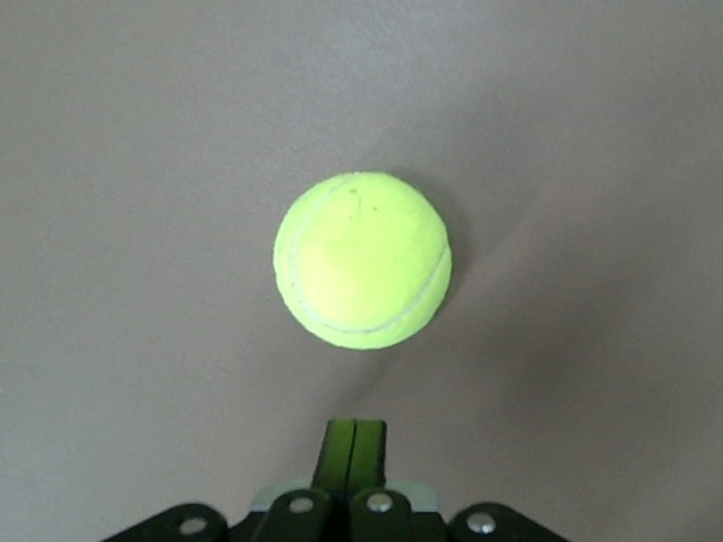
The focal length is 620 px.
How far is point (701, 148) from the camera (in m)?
0.251
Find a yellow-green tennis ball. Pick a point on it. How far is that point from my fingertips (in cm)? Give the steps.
Where the fingertips would meet: at (354, 454), depth ≈ 16.4 cm
Yellow-green tennis ball: at (362, 259), depth ≈ 21.5 cm
Forward = object depth − fingertip depth = 21.5 − 16.4 = 5.1 cm
Right of the fingertips ≈ -0.1 cm
Down from the fingertips ≈ -4.9 cm
Straight-line distance = √(forward² + right² + down²) = √(5.1² + (-0.1)² + (-4.9)²) = 7.1 cm
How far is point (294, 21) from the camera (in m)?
0.254
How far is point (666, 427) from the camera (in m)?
0.262
